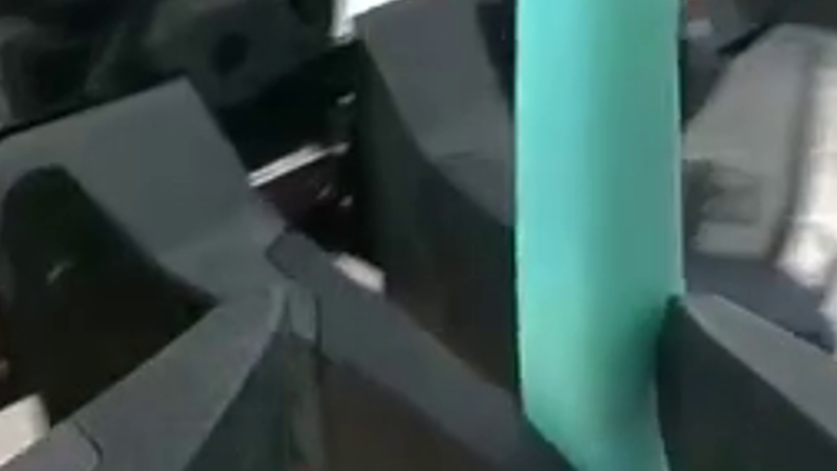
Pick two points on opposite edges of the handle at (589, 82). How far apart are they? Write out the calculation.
Actual size ≈ 1.4 cm
Endpoints: (517, 84), (679, 80)
Size in pixels = √((679 − 517)² + (84 − 80)²) = 162 px
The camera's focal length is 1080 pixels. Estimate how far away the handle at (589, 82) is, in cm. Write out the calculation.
Depth = focal length × actual size ÷ size in pixels = 1080 × 1.4 ÷ 162 = 9.3 cm
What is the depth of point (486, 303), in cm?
14.9
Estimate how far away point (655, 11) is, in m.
0.094
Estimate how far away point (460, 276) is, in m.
0.153
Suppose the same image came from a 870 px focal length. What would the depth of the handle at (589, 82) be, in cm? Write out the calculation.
Depth = focal length × actual size ÷ size in pixels = 870 × 1.4 ÷ 162 = 7.5 cm
